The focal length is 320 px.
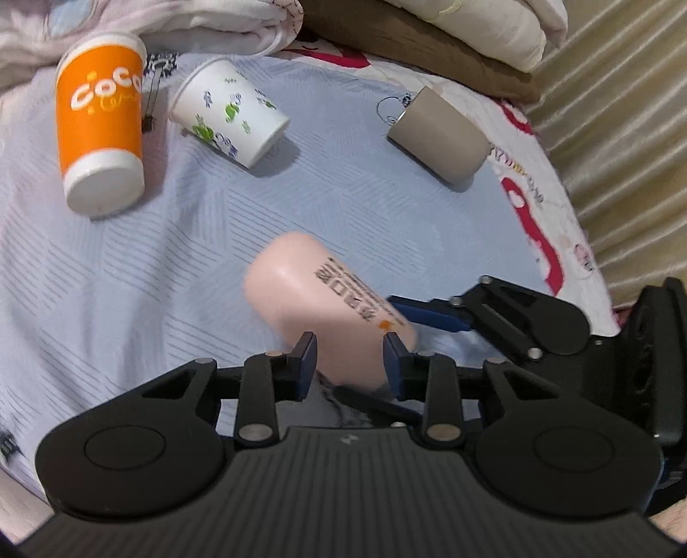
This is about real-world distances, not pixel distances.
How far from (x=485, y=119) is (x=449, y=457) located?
2.167 ft

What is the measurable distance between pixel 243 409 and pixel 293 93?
1.080ft

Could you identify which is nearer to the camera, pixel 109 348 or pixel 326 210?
pixel 109 348

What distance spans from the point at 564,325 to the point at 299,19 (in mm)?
400

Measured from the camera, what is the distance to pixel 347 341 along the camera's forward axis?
161mm

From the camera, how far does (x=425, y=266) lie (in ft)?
0.96

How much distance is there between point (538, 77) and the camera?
91.1 centimetres

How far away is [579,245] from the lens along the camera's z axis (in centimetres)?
58.1

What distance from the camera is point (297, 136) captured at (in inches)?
11.23

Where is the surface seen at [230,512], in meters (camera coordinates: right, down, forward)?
(-0.019, 0.040, 0.038)

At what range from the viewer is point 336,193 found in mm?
278

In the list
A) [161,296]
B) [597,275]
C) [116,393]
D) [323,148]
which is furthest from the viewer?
[597,275]

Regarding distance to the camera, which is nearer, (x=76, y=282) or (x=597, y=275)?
(x=76, y=282)

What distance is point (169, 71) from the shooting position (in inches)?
9.40

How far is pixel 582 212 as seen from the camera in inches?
30.73

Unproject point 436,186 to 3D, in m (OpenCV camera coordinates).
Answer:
(0.103, -0.090, 0.352)

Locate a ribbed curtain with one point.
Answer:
[623,129]

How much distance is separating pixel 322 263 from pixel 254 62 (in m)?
0.27
